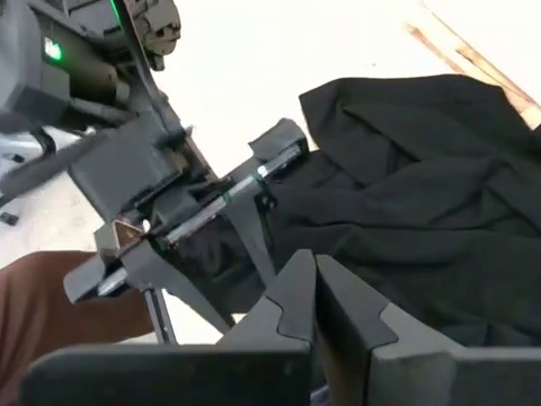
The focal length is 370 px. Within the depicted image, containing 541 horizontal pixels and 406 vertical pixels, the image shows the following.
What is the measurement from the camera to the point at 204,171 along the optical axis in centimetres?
23.5

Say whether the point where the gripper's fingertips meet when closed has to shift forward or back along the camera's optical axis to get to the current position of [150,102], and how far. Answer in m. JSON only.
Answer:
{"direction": "forward", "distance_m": 0.094}

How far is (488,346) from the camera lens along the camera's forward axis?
0.688 ft

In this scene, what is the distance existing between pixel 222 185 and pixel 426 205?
16.2 centimetres

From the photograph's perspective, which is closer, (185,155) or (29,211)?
(185,155)

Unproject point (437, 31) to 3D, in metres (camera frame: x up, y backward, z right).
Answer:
(0.181, -0.379, 0.177)

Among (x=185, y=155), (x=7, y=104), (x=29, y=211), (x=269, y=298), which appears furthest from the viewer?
(x=29, y=211)

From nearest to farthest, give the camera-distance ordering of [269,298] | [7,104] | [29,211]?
[269,298]
[7,104]
[29,211]

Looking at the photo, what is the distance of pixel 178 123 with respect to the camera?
0.20 meters

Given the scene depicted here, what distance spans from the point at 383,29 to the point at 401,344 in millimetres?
426

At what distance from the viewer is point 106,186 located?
19.2cm

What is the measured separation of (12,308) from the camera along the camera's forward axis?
0.75 m

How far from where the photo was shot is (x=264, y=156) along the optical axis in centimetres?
22.6

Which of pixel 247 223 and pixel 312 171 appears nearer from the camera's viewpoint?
pixel 247 223

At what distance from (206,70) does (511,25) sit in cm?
35.5

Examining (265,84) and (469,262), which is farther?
(265,84)

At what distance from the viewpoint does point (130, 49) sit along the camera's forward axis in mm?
199

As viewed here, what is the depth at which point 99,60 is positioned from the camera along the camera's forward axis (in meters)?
0.20

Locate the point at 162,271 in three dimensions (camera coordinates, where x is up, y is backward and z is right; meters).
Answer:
(-0.043, -0.229, -0.067)

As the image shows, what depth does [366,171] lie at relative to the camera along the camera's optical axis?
0.33 m

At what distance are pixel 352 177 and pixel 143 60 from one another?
0.20 meters

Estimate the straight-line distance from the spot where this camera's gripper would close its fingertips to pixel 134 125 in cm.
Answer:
13.1

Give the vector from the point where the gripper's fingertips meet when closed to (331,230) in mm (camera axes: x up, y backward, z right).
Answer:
(-4, -195, 38)

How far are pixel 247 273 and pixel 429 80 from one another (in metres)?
0.25

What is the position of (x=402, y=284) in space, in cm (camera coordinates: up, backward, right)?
(-6.0, -26.7, 9.8)

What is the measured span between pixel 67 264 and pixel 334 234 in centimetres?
75.9

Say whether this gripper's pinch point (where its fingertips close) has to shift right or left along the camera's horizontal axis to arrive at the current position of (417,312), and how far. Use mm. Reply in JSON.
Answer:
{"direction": "right", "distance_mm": 89}
